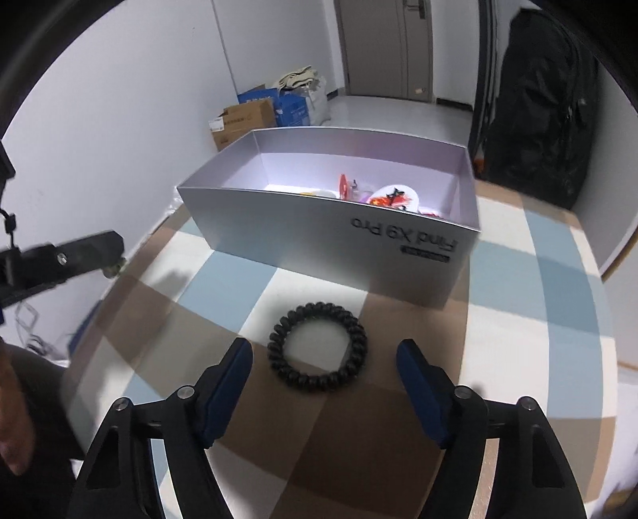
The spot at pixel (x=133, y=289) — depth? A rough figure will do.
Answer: 17 cm
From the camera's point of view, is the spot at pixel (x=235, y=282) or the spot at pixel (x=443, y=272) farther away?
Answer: The spot at pixel (x=235, y=282)
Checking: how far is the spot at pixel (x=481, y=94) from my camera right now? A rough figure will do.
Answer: 55 cm
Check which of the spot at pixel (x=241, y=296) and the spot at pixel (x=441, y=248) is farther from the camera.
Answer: The spot at pixel (x=241, y=296)
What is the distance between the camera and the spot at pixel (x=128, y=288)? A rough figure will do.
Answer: 17 cm
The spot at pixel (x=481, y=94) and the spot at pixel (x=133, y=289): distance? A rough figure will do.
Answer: 104 cm
